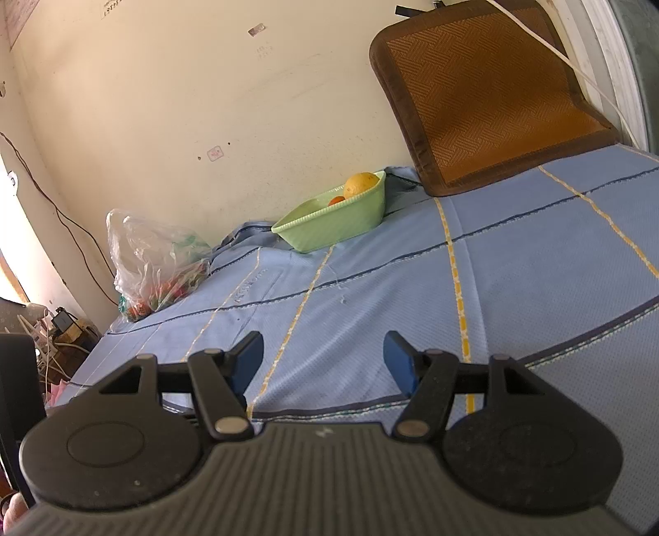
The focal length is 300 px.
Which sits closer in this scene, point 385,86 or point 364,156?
point 385,86

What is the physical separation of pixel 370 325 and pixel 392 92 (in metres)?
0.380

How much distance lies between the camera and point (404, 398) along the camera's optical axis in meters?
0.158

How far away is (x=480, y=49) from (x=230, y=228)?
1.926ft

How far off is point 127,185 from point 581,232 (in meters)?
0.820

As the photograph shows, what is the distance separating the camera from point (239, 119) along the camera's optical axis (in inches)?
19.94

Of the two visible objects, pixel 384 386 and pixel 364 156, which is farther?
pixel 364 156

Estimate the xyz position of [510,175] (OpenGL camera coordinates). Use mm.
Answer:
(244, 116, -331)

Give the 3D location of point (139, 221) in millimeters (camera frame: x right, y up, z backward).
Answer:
(-346, 82, -504)

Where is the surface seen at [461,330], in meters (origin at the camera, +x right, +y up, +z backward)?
(0.090, -0.042, -0.180)

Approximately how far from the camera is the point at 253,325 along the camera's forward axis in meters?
0.320

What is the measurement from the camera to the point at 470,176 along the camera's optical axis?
1.238ft

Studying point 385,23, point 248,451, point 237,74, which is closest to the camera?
point 248,451

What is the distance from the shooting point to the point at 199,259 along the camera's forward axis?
1.934 ft

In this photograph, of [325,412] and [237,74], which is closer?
[325,412]

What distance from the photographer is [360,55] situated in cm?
41.6

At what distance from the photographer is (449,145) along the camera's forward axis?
0.448 metres

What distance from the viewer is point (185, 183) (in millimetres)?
590

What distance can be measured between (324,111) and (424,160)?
7.40 inches

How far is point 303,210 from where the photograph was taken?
0.536m

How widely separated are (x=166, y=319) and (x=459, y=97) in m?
0.611

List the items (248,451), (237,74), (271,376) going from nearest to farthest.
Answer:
(248,451)
(271,376)
(237,74)

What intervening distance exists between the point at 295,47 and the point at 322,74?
69 millimetres
